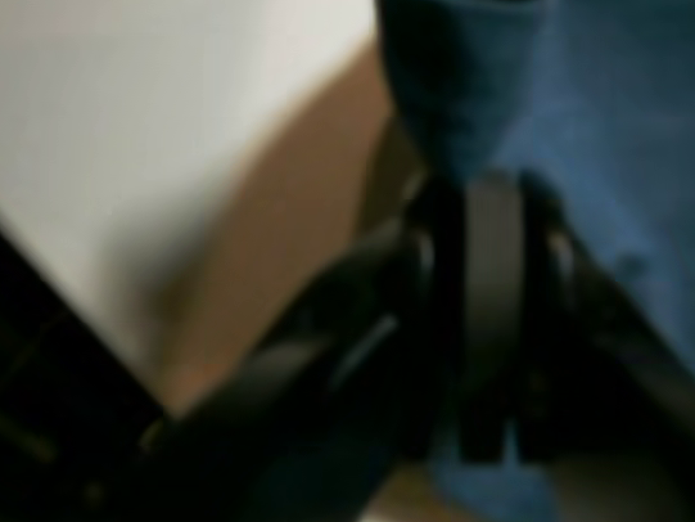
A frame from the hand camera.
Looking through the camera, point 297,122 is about seventeen centimetres away.
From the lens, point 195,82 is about seventeen centimetres away.
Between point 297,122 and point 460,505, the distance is ten centimetres.
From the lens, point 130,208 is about seventeen centimetres away.
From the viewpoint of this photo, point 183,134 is seventeen centimetres away.
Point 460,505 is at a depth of sixteen centimetres.
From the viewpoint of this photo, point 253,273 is sixteen centimetres away.
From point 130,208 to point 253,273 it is three centimetres.
